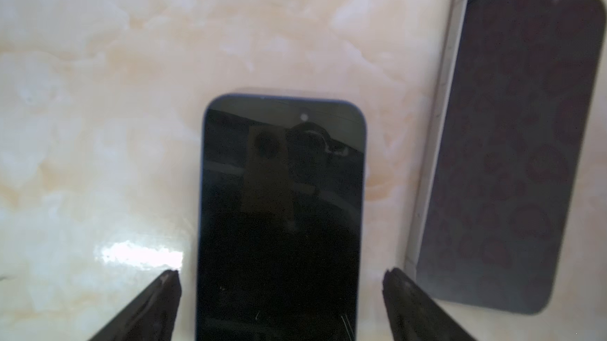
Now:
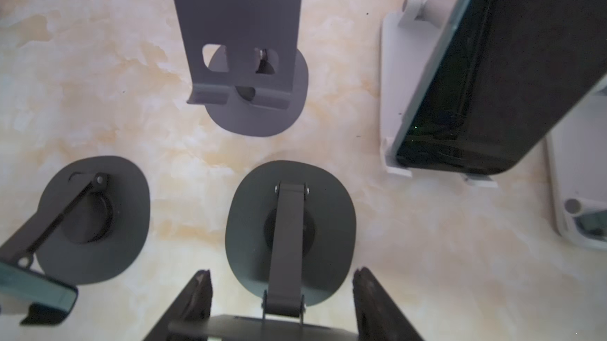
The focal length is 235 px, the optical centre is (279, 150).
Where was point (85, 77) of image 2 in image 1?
out of view
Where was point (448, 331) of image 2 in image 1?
out of view
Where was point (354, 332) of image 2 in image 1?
on the gripper
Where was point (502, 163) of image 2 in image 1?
moved
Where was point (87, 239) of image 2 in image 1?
out of view
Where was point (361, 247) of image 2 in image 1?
out of view
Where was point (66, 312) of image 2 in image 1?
out of view
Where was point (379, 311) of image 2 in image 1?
on the gripper
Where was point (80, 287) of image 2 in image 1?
out of view
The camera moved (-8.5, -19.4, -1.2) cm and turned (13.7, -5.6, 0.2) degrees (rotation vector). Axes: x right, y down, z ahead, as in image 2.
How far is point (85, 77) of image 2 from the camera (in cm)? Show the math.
In image 1: out of view, so can't triangulate
Estimated depth ~ 19.4 cm
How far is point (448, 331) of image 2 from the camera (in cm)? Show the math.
In image 1: out of view, so can't triangulate
Estimated depth ~ 14.7 cm
